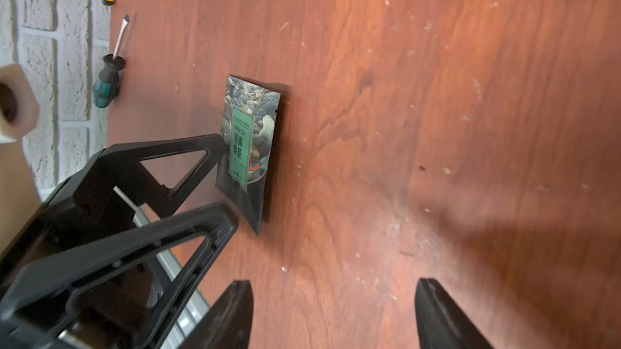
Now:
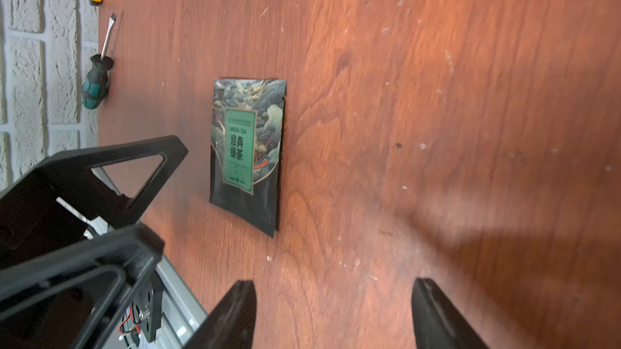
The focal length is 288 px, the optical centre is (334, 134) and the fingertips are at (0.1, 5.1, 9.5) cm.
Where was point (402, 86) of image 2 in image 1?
[427, 110]
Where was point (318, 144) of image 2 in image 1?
[338, 161]
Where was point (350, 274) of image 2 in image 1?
[369, 291]
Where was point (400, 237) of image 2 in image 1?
[422, 259]
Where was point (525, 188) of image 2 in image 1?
[554, 220]
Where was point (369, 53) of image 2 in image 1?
[393, 74]
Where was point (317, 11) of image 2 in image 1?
[340, 29]
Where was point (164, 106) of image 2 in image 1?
[177, 110]
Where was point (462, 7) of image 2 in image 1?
[492, 37]
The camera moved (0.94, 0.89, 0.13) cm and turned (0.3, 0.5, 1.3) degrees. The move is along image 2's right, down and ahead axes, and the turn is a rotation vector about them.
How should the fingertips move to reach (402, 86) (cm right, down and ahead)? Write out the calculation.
Match in image 1: (427, 110)
Lens distortion: small
With the camera's turn undone = (427, 110) rotated by (-0.3, -0.5, -1.3) degrees = (424, 110)
Disparity in y = 110 - 86 = 24 px
Pixels from centre = 110 - 134 = -24 px
Depth = (focal length * move down - pixels from centre * move ahead) / disparity = (288 * 0.89 - (-24) * 0.13) / 24 = (256.32 - (-3.12)) / 24 = 259.44 / 24 = 10.8 cm
Right of the camera = (x - centre x) * depth / focal length = (402 - 334) * 10.8 / 288 = 2.6 cm
Down from the camera = (y - centre y) * depth / focal length = (86 - 134) * 10.8 / 288 = -1.8 cm
From the fingertips = (right, down, depth) - fingertips = (2.6, -1.8, 10.8) - (0.1, 5.1, 9.5) = (2.5, -6.9, 1.3) cm
Is that point where the fingertips would close? no
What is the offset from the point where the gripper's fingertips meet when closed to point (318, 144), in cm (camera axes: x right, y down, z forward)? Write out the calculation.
Match in image 1: (338, 161)
Lens distortion: small
With the camera's turn undone = (338, 161) rotated by (-0.3, -0.5, -1.3) degrees = (336, 162)
Disparity in x = 336 - 318 = 18 px
Pixels from centre = 336 - 334 = 2 px
Depth = (focal length * move right - pixels from centre * move ahead) / disparity = (288 * 0.94 - 2 * 0.13) / 18 = (270.72 - 0.26) / 18 = 270.46 / 18 = 15.0 cm
Right of the camera = (x - centre x) * depth / focal length = (318 - 334) * 15.0 / 288 = -0.8 cm
Down from the camera = (y - centre y) * depth / focal length = (144 - 134) * 15.0 / 288 = 0.5 cm
From the fingertips = (right, down, depth) - fingertips = (-0.8, 0.5, 15.0) - (0.1, 5.1, 9.5) = (-0.9, -4.6, 5.5) cm
Is that point where the fingertips would close? no
